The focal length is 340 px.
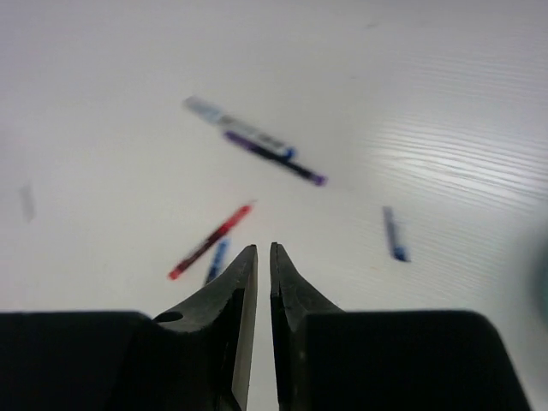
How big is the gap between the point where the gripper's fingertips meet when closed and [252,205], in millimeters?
192

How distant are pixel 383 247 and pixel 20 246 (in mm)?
436

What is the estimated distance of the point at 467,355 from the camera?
31 millimetres

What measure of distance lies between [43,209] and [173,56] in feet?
0.811

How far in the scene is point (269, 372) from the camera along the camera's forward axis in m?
0.327

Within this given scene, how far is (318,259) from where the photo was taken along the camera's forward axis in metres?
0.318

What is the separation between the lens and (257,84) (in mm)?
343

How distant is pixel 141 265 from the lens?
0.372 meters

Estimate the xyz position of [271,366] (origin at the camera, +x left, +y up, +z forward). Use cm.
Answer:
(0.4, -15.3, 32.6)

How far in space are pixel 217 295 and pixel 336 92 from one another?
27.2 centimetres

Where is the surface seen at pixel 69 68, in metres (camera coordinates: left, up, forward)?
(0.254, 0.173, 0.413)

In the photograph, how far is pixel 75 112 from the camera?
407 mm

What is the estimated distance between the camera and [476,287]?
28.0 cm

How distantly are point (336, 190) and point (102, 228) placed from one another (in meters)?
0.270

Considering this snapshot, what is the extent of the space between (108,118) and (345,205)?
0.291 metres

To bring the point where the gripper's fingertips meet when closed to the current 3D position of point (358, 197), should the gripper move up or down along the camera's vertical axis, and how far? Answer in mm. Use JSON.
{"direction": "up", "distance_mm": 29}

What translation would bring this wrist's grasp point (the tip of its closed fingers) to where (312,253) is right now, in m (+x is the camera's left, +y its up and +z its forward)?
(-0.040, -0.024, 0.170)

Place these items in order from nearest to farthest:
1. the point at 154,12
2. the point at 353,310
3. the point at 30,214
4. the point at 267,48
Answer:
the point at 353,310 < the point at 267,48 < the point at 154,12 < the point at 30,214

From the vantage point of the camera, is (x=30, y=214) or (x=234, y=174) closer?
(x=234, y=174)

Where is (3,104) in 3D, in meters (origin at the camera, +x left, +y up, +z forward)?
(0.358, 0.137, 0.441)

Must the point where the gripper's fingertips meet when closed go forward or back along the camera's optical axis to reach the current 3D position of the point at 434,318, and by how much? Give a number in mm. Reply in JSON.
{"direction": "back", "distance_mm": 115}

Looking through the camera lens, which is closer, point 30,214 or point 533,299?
point 533,299

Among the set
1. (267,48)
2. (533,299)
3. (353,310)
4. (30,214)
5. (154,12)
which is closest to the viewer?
(353,310)

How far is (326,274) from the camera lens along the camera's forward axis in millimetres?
314

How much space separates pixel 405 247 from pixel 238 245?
158 millimetres

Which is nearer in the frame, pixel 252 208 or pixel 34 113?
pixel 252 208

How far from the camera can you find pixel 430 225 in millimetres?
292
